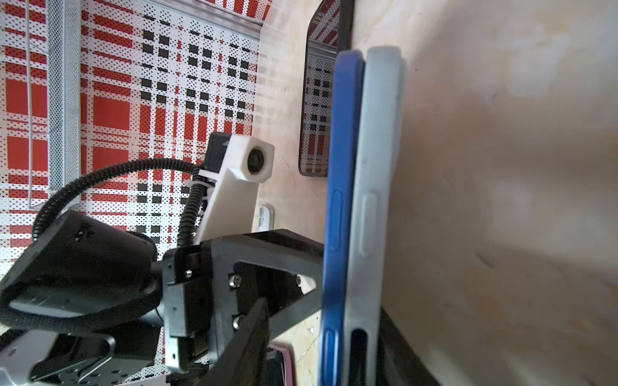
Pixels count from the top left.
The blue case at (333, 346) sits 3.1 centimeters from the gripper's fingertips.
